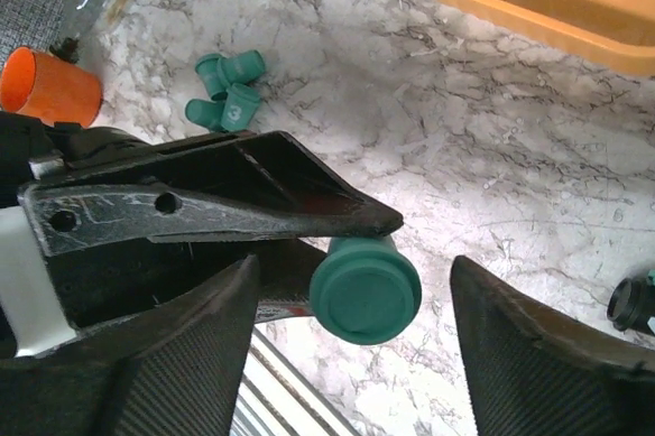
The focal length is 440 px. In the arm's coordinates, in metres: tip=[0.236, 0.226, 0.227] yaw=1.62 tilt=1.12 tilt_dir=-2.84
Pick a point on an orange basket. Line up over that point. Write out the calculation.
Orange basket: pixel (634, 10)
Spot straight below the gripper: (344, 270)
Error right in the image ≈ 0.117 m
Error up in the image ≈ 0.186 m
Image right, in the arm's axes = (cos(yaw), sin(yaw)) = (cos(1.62), sin(1.62)) = (-0.049, 0.999)
Image up, in the arm's axes = (-sin(yaw), cos(yaw)) = (-0.999, -0.049)
Move = error right · image right + error up · image up = 0.117 · (-0.049, 0.999) + 0.186 · (-0.999, -0.049) = (-0.192, 0.108) m
Target = tip + move = (0.236, 0.226) + (-0.192, 0.108) = (0.044, 0.334) m
Length of the move = √((-0.192)² + 0.108²) = 0.220 m
Lined up before moving (within 0.02 m)? 0.220 ≥ 0.02, so no
